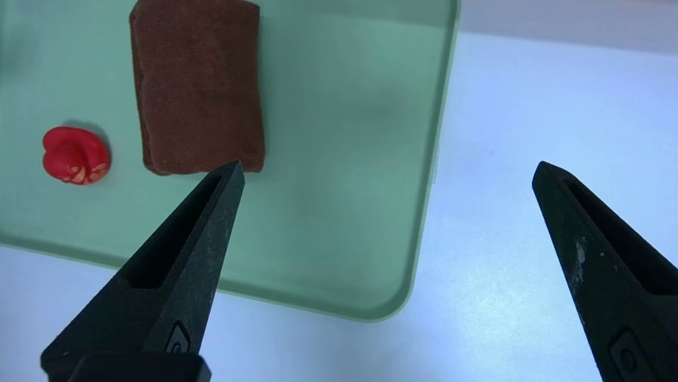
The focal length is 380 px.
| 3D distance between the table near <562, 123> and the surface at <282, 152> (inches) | 8.4 |
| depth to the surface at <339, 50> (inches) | 11.6 |
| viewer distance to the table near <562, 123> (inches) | 10.7 |
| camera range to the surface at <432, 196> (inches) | 11.3 |
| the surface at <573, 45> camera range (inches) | 10.6 |
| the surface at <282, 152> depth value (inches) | 12.0 |
